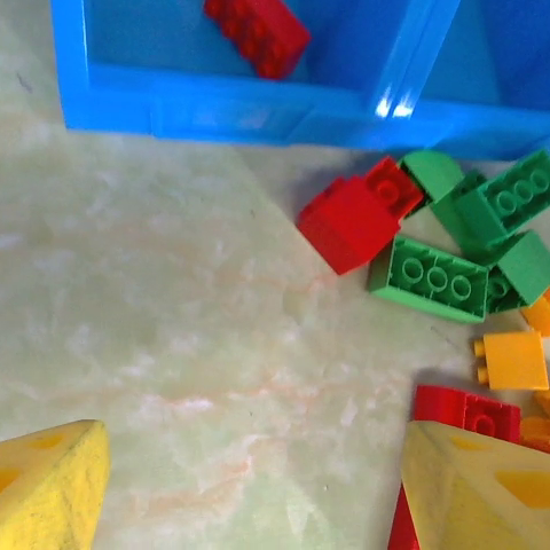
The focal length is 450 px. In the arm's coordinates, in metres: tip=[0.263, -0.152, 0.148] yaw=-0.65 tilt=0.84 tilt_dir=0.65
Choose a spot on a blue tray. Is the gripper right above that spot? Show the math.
Blue tray: at (204, 109)
Going straight down, the gripper lands at: (175, 411)
Gap right in the picture ≈ -0.002 m
Gap up in the picture ≈ 0.133 m
Picture right, in the arm's axes = (cos(yaw), sin(yaw)) = (cos(-0.65), sin(-0.65)) = (0.796, -0.605)
Picture up, in the arm's axes = (-sin(yaw), cos(yaw)) = (0.605, 0.796)
Move = gap right * picture right + gap up * picture up = -0.002 * (0.796, -0.605) + 0.133 * (0.605, 0.796) = (0.079, 0.107) m
Goal = tip + move = (0.263, -0.152) + (0.079, 0.107) = (0.342, -0.045) m
Distance to move = sqrt(0.079^2 + 0.107^2) = 0.133 m
Lined up (within 0.02 m)? 0.133 >= 0.02, so no
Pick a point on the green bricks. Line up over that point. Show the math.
Green bricks: at (430, 277)
Going straight down, the gripper lands at: (175, 411)
Gap right in the picture ≈ 0.140 m
Gap up in the picture ≈ 0.076 m
Picture right, in the arm's axes = (cos(yaw), sin(yaw)) = (cos(-0.65), sin(-0.65)) = (0.796, -0.605)
Picture up, in the arm's axes = (-sin(yaw), cos(yaw)) = (0.605, 0.796)
Move = gap right * picture right + gap up * picture up = 0.140 * (0.796, -0.605) + 0.076 * (0.605, 0.796) = (0.157, -0.024) m
Goal = tip + move = (0.263, -0.152) + (0.157, -0.024) = (0.420, -0.176) m
Distance to move = sqrt(0.157^2 + (-0.024)^2) = 0.159 m
Lined up before moving (within 0.02 m)? 0.159 >= 0.02, so no
